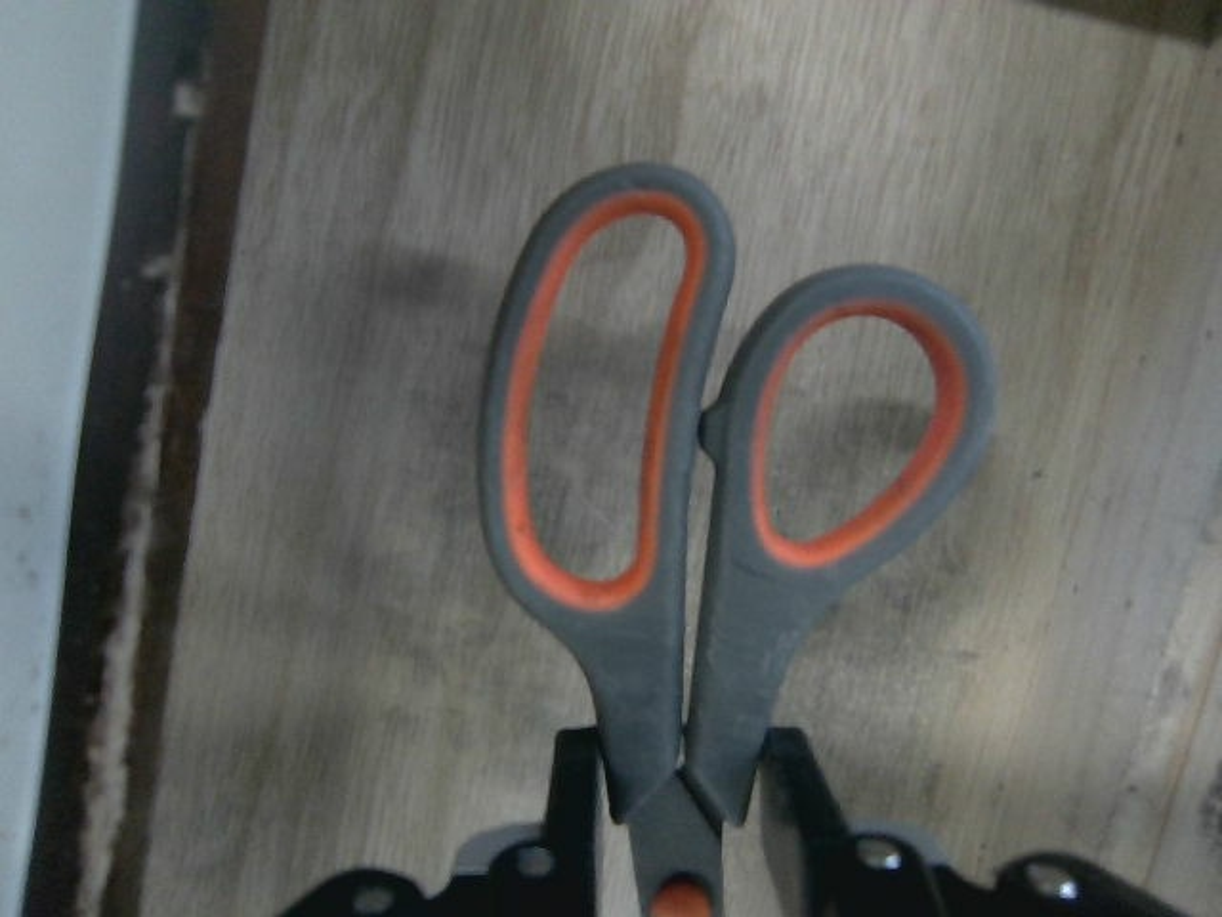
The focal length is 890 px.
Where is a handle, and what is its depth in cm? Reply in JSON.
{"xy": [621, 621], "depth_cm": 13.4}
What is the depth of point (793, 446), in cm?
18.5
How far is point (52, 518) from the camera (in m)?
0.19
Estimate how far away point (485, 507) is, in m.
0.14
